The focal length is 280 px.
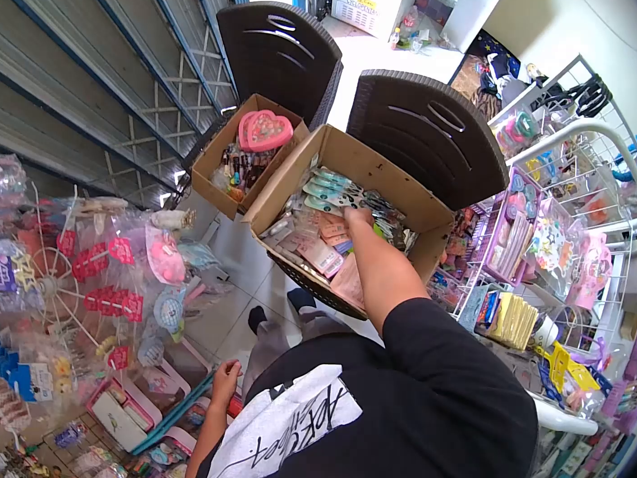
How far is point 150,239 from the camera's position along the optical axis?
446 mm

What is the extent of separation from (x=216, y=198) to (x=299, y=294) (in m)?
0.754

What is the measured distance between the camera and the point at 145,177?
3.277 feet

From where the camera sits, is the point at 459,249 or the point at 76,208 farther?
the point at 459,249

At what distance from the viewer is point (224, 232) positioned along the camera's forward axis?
133.8cm

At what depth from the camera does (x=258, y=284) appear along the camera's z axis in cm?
136.6

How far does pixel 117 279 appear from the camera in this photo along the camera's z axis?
375 mm

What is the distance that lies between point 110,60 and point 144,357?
2.830ft

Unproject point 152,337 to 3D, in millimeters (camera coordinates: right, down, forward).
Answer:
(-303, 192, 433)

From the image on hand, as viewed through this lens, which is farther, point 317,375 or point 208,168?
point 208,168

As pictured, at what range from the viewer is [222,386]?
550 mm

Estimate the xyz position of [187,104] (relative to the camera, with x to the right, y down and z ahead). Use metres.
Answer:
(-0.552, -0.590, 1.009)

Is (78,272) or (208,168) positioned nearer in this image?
(78,272)

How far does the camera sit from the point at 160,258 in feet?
1.417

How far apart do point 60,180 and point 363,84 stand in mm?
907

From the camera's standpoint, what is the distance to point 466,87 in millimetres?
1532

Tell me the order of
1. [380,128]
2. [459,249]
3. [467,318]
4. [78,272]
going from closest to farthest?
[78,272]
[467,318]
[380,128]
[459,249]

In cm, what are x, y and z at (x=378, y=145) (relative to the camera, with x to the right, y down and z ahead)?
(15.0, -22.3, 64.1)

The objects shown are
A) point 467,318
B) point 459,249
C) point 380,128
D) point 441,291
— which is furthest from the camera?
point 441,291

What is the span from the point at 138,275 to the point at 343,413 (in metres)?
0.367

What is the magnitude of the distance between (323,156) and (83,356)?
2.566 ft

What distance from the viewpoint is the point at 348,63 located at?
1.565 meters

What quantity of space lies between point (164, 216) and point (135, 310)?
341 mm
